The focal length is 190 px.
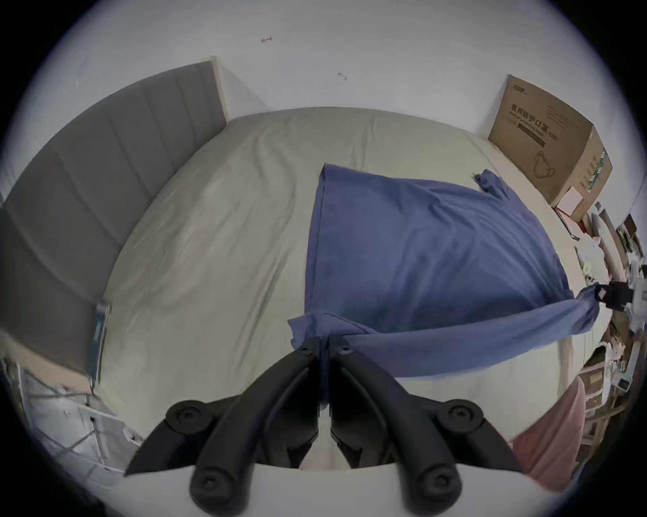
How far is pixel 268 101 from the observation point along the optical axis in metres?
0.704

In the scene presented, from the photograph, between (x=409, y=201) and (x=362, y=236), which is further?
(x=409, y=201)

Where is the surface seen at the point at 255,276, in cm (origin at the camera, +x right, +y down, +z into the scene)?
(-9.2, 2.3, 25.0)

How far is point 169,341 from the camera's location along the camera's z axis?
0.637 ft

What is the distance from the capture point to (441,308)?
0.706ft

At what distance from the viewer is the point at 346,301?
22.6 cm

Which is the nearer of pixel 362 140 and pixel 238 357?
pixel 238 357

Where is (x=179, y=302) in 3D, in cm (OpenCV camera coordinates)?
(-21.4, 6.3, 22.7)

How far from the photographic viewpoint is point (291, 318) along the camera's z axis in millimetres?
218

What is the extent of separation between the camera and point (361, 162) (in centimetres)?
40.2

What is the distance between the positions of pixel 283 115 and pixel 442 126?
2.486ft

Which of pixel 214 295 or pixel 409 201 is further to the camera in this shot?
pixel 409 201

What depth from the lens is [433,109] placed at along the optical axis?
0.684 metres

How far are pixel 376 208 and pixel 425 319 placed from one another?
194 mm

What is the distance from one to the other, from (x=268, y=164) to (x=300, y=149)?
0.099 metres

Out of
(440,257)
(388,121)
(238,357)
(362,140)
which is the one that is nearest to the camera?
(238,357)

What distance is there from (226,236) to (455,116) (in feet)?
3.978

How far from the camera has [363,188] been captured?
0.335 metres

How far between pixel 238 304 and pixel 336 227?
179 mm

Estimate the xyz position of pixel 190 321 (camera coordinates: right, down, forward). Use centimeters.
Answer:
(-18.1, 8.5, 21.2)

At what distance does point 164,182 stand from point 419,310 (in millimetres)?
708

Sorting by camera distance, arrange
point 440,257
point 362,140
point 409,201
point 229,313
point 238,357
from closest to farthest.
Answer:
point 238,357
point 229,313
point 440,257
point 409,201
point 362,140

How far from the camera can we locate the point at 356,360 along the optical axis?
0.080 meters
